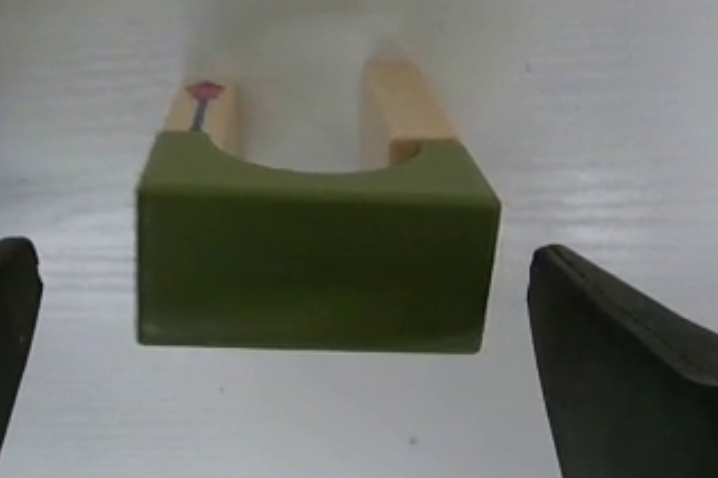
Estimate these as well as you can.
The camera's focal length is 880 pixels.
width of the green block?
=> 30 millimeters
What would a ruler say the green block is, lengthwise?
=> 58 millimeters
